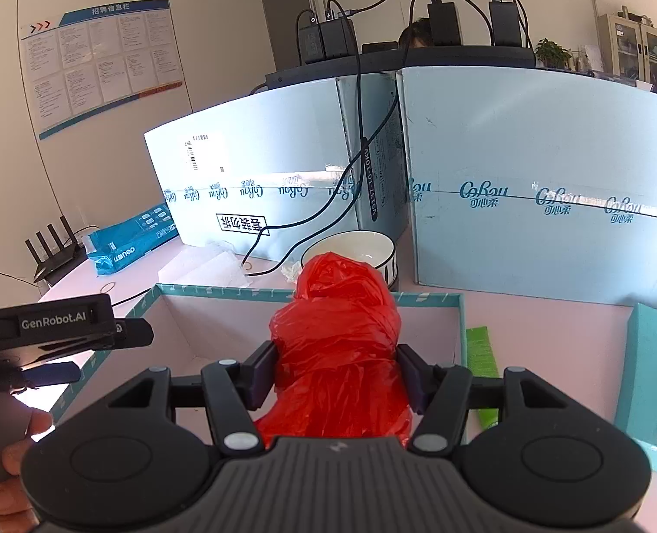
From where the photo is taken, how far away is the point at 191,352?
1.214 ft

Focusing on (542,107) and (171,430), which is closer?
(171,430)

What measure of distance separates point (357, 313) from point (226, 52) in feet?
9.357

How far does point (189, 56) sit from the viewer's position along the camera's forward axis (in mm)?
1874

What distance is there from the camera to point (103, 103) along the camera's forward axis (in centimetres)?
142.1

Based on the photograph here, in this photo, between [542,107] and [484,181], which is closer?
[542,107]

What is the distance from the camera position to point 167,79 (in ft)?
5.834

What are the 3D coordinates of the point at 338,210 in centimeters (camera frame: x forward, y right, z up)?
(41.3, 1.3, 7.2)

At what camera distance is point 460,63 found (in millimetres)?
318

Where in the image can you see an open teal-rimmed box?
(290, 293)

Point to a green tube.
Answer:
(483,355)

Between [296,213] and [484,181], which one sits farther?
[296,213]

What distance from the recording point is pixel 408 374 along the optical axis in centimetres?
10.4

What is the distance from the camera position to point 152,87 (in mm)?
1701

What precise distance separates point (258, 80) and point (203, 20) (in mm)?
826

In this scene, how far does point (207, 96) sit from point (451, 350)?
2.549 metres

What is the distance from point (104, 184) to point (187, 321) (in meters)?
1.791

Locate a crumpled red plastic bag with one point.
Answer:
(339, 338)

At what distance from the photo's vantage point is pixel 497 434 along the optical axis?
0.174ft

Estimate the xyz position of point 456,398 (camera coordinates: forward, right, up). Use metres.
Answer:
(0.071, 0.032, -0.033)
